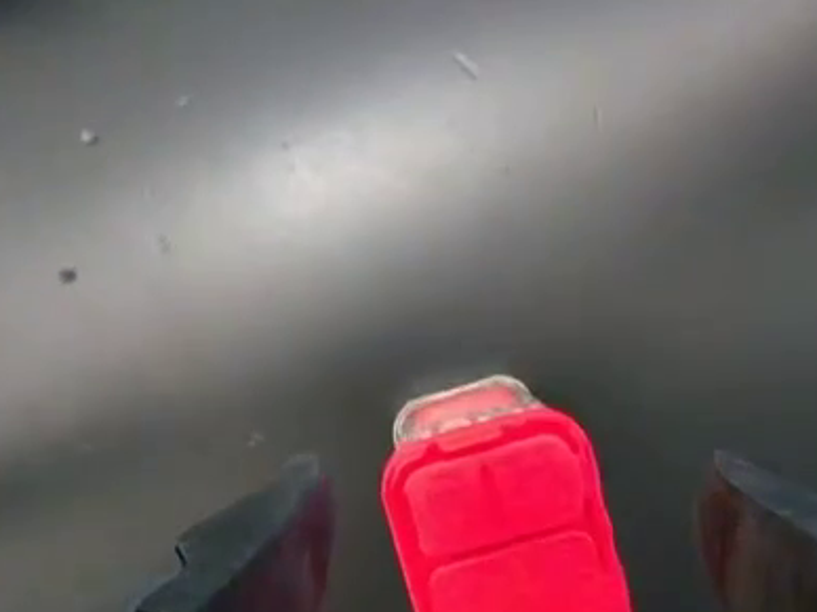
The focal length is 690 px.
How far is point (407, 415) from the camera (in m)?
0.219
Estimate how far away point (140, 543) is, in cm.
22.8
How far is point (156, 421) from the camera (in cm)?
22.3
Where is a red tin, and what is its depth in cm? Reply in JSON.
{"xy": [506, 554], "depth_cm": 14.6}
